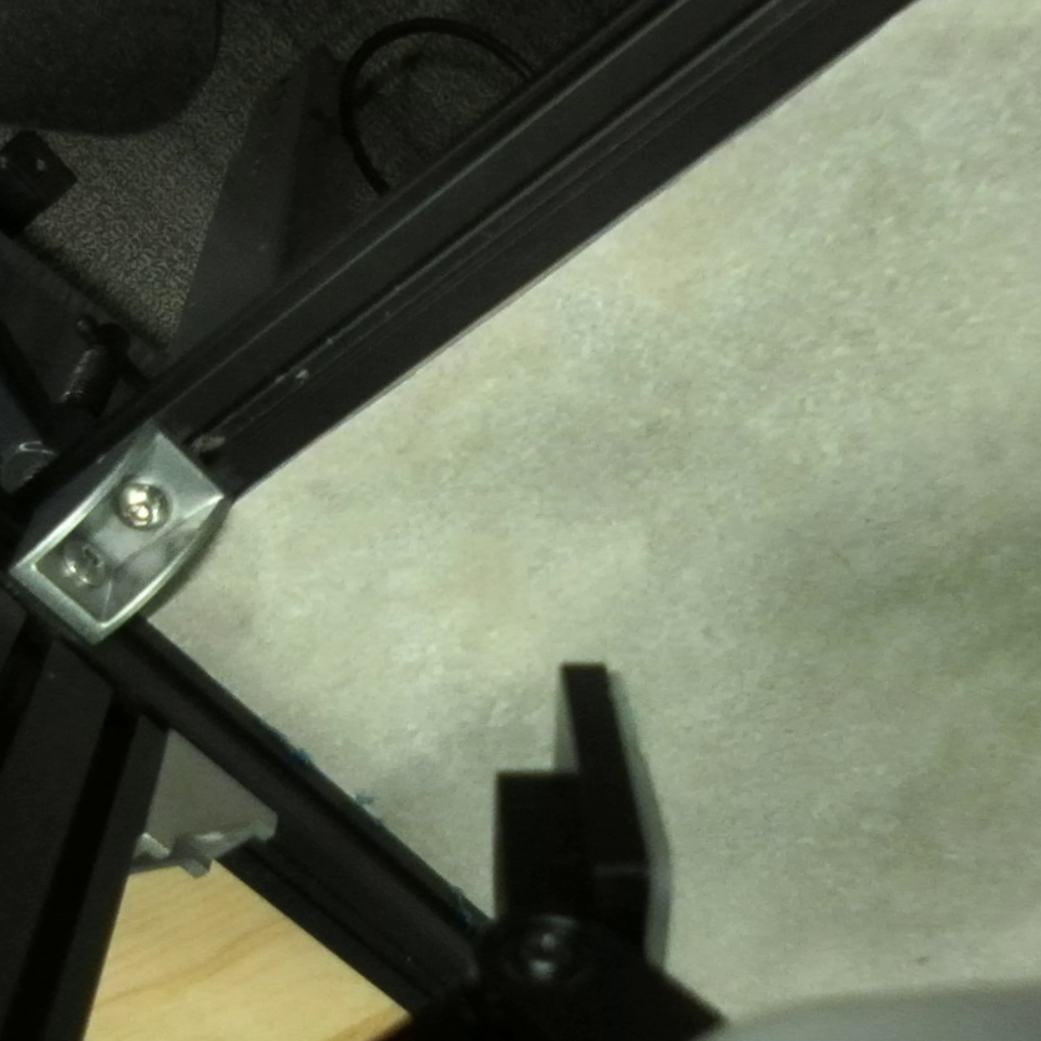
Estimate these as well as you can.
How long do you think the metal corner bracket is? Reply in plain English. Around 35mm, longest side.
What would you say the width of the metal corner bracket is? Reply in plain English. I'd estimate 20mm.
